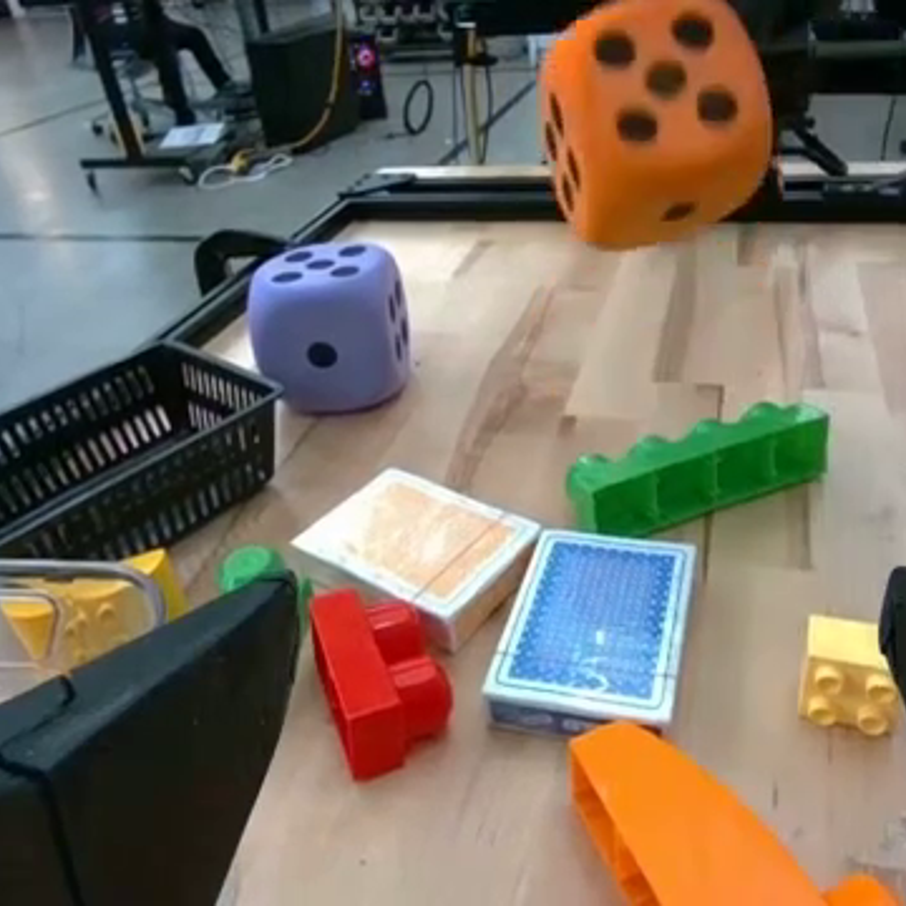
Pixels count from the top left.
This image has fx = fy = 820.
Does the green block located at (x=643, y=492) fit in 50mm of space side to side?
yes
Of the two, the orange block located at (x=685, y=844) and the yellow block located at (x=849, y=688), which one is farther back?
the yellow block
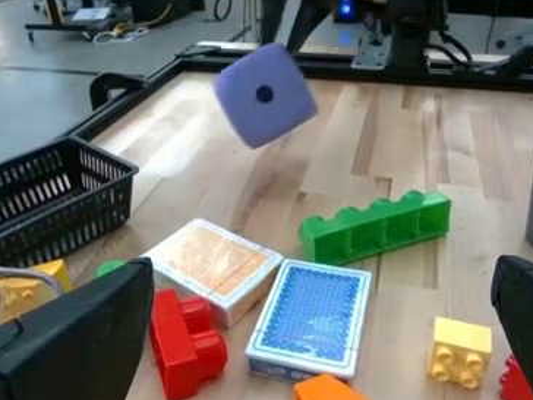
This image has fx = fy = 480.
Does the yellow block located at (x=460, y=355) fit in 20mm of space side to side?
no
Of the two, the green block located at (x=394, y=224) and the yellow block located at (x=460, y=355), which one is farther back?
the green block
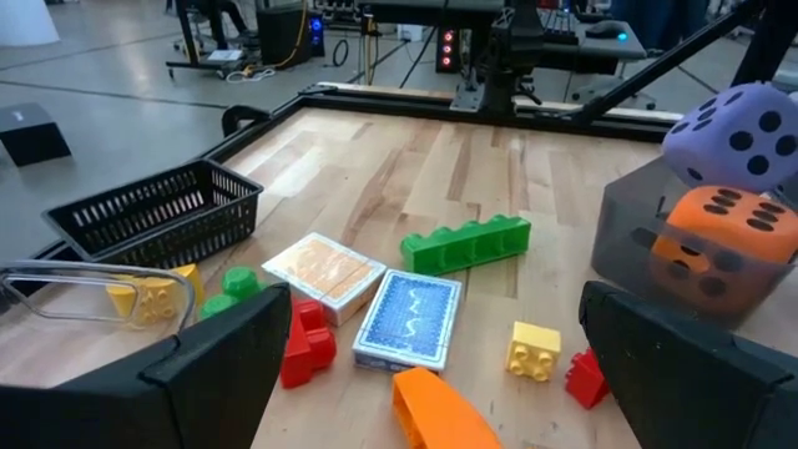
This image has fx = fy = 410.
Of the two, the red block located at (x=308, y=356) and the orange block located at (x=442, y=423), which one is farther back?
the red block
